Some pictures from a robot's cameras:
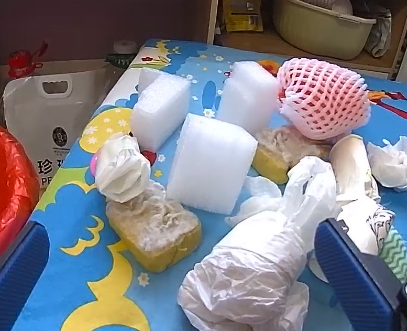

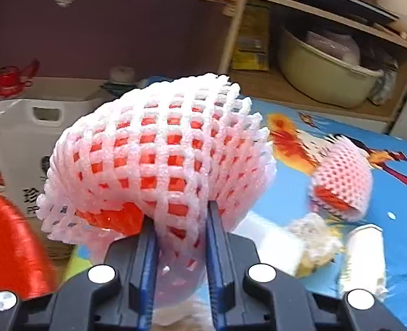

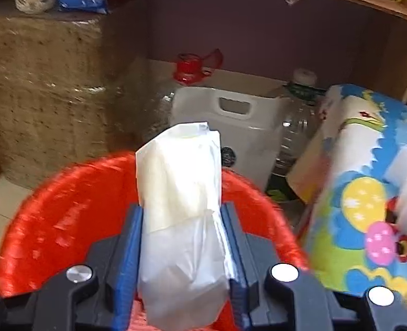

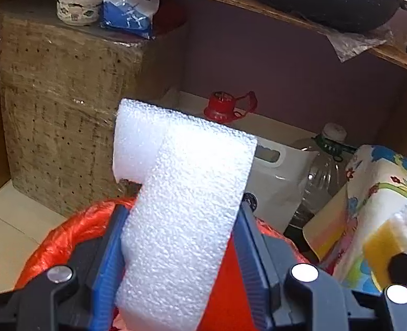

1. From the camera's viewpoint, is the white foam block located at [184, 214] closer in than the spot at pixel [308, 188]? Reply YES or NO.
YES.
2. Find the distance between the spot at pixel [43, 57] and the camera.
Approximately 59.3 centimeters.
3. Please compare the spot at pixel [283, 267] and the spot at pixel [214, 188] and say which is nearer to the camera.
The spot at pixel [283, 267].
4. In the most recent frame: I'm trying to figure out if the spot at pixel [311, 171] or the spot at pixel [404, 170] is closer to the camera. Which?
The spot at pixel [404, 170].
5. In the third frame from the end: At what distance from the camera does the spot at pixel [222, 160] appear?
Approximately 12.6 centimeters.
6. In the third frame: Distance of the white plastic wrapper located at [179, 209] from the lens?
Approximately 11.7 centimeters.
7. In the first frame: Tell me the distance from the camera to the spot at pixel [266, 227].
Approximately 17.8 centimeters.
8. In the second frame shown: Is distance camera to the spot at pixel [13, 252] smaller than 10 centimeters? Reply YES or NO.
NO.
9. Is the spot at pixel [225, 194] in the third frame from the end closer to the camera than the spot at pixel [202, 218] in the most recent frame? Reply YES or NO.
NO.
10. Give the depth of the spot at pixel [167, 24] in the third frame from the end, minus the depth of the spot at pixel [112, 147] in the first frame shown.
51.4 centimeters.
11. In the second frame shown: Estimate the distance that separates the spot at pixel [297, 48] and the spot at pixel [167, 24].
Approximately 34.5 centimeters.
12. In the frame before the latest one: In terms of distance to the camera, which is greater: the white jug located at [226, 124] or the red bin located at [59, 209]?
The white jug.
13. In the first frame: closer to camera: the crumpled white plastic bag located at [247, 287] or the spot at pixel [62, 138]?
The crumpled white plastic bag located at [247, 287].
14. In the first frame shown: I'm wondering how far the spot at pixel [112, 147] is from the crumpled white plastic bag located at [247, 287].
Approximately 16.3 centimeters.
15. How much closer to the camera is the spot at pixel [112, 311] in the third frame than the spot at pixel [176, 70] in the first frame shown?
40.3 centimeters.
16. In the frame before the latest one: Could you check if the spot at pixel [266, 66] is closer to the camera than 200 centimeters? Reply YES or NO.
YES.
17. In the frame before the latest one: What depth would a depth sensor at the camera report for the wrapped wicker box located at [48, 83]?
Approximately 62.3 centimeters.
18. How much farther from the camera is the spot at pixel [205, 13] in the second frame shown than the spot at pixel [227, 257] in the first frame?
49.3 centimeters.
